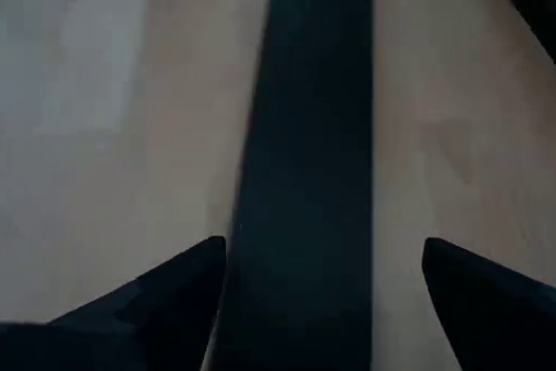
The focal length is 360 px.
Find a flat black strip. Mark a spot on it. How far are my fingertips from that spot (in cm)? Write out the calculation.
Where the fingertips would meet: at (325, 253), depth ≈ 10.9 cm
Flat black strip: at (304, 181), depth ≈ 14.3 cm
Forward = object depth - fingertip depth = 14.3 - 10.9 = 3.4 cm
Right of the fingertips ≈ -0.5 cm
Down from the fingertips ≈ -2.3 cm
Straight-line distance = sqrt(forward^2 + right^2 + down^2) = sqrt(3.4^2 + (-0.5)^2 + (-2.3)^2) = 4.1 cm
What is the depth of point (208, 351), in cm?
12.2
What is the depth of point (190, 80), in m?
0.169
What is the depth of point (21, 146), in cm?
16.5
